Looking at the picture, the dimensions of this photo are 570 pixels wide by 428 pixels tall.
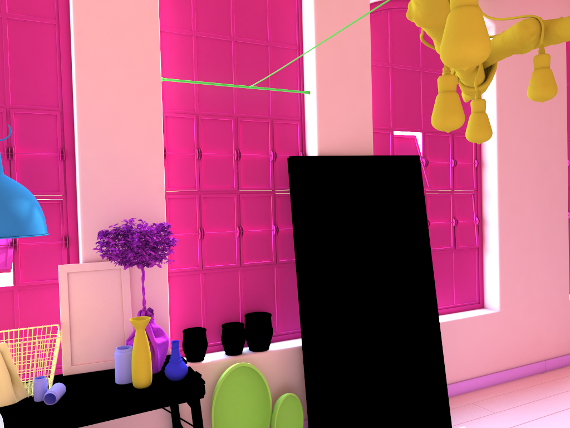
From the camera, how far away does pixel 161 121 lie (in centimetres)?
338

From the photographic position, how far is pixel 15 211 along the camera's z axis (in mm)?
2265

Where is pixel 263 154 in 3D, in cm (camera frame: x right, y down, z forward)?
(-18, -53, 396)

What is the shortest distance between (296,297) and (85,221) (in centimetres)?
179

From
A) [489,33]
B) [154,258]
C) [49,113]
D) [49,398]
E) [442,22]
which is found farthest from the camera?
[489,33]

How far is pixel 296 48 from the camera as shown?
409cm

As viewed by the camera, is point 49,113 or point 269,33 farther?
point 269,33

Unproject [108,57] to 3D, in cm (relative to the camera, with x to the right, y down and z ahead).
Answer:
(-115, -106, 322)

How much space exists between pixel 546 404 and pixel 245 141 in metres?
3.48

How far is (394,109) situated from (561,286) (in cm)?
273

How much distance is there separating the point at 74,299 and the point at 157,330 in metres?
0.56

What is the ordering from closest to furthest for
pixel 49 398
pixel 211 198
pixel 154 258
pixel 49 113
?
pixel 49 398
pixel 154 258
pixel 49 113
pixel 211 198

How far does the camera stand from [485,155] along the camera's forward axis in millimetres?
4996

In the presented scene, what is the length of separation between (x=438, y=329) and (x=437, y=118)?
278cm

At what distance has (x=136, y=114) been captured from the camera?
3305mm

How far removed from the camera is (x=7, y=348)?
2608mm

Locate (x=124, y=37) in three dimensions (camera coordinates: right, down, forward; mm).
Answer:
(-1060, -1204, 3269)

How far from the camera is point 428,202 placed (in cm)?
475

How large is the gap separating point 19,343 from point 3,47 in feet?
6.11

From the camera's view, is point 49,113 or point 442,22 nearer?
point 442,22

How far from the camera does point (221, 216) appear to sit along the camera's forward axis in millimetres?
3811

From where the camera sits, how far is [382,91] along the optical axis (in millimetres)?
4496

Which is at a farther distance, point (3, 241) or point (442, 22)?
point (3, 241)
